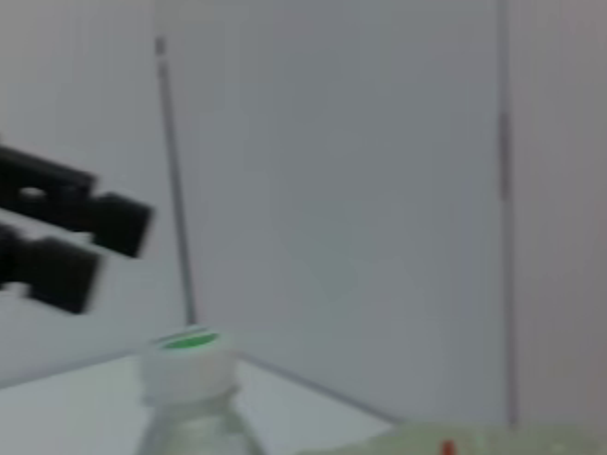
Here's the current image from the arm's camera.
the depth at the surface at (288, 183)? 80.8 cm
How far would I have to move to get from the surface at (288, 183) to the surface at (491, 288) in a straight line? 21.4 cm
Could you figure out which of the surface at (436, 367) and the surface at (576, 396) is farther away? the surface at (436, 367)
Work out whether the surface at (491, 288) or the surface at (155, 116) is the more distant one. the surface at (155, 116)
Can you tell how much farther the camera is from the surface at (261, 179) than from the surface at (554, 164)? 25.5 cm
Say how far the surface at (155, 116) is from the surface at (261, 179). 14.7 cm
